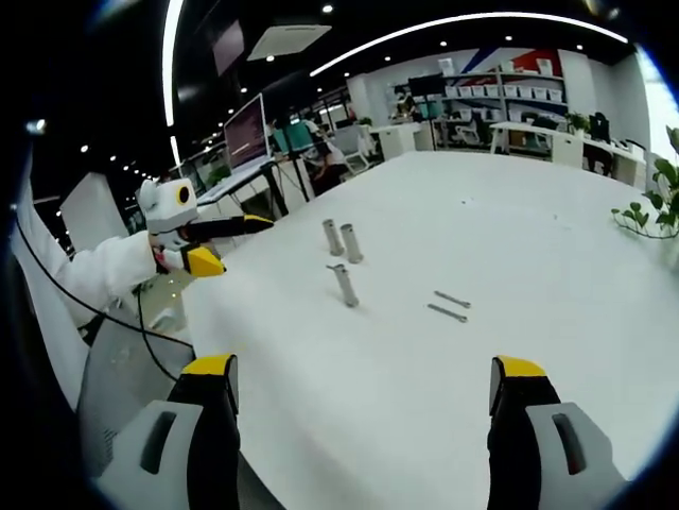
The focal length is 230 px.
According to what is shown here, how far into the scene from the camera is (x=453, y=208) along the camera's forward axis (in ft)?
1.467

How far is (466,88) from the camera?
12.301 feet

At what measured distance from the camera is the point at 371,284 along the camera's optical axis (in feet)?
1.061

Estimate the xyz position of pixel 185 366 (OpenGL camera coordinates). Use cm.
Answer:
(-26.6, -16.7, -24.9)

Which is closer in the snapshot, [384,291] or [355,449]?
[355,449]

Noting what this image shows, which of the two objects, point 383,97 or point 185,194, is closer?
point 185,194

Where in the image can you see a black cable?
[142,330]

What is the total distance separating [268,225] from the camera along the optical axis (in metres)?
0.324

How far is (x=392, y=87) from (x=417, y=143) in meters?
2.552

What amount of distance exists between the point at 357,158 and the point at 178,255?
272.4 centimetres

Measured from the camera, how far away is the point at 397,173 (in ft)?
2.485

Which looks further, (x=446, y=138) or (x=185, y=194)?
(x=446, y=138)

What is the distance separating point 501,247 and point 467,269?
8.4cm

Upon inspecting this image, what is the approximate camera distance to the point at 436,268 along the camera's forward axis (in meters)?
0.313

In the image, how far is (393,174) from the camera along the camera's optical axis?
76.3 centimetres

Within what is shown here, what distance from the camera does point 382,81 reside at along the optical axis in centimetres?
464.2

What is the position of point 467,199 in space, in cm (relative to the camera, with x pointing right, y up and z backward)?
(26.8, 14.3, -46.9)

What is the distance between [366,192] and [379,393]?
1.902 feet
